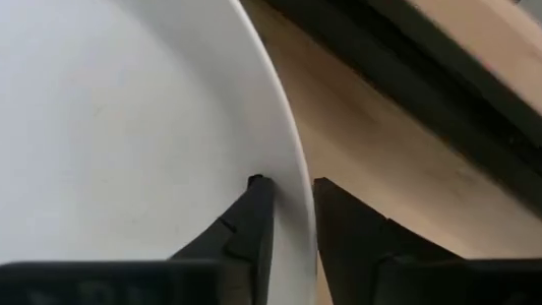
1. depth check: the surface at <78, 15> beyond the surface at <384, 281>? Yes or no?
yes
2. Are the camera and the surface at <237, 194> separated by more than 0.07 m? Yes or no?
yes
3. Estimate the distance that separates the surface at <78, 15> and the surface at <340, 283>. Give it in m.
about 0.103 m
